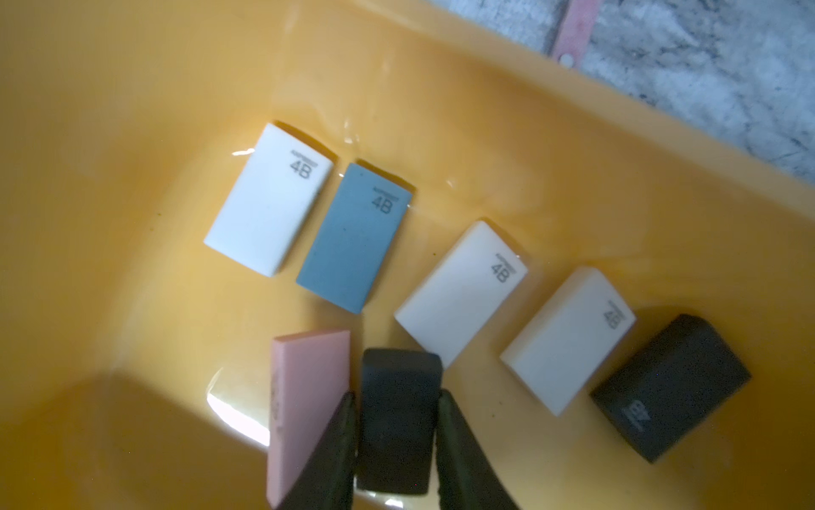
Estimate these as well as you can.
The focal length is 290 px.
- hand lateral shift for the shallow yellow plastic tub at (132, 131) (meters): 0.077 to the left
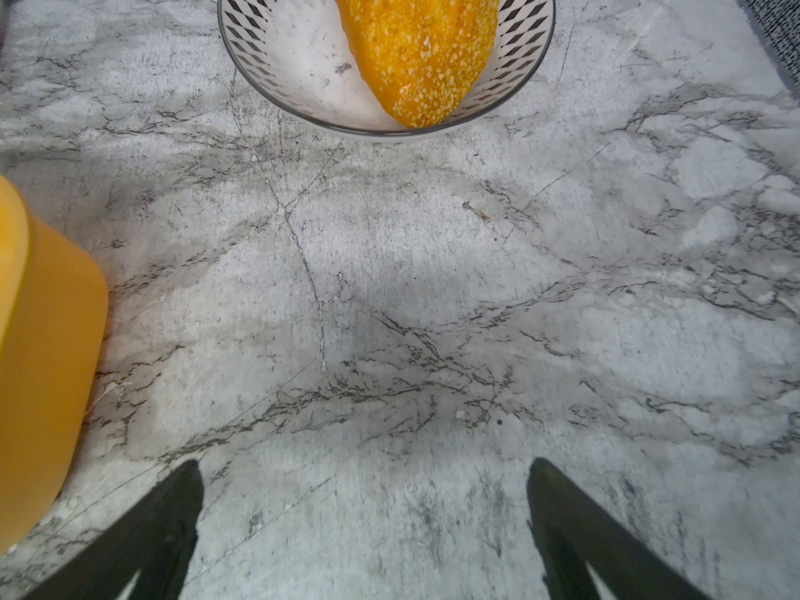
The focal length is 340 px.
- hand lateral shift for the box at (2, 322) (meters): 0.130 to the left
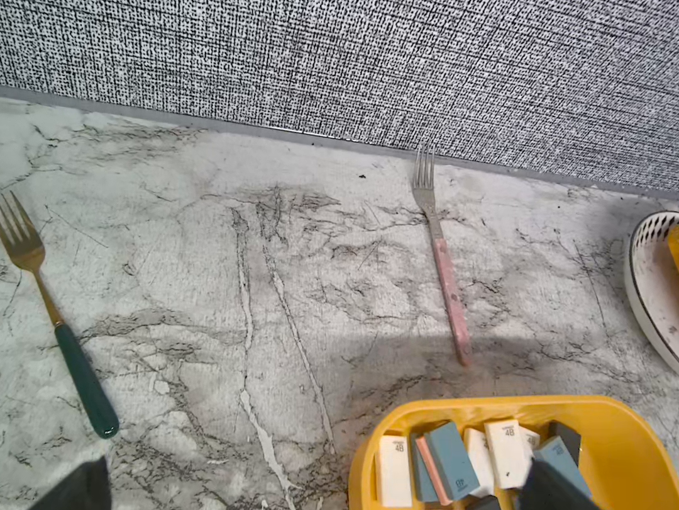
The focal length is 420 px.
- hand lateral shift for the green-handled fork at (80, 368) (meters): 0.156 to the left
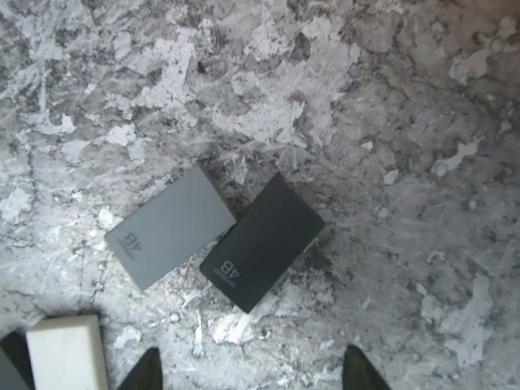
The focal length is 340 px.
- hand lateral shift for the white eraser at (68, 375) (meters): 0.074 to the left
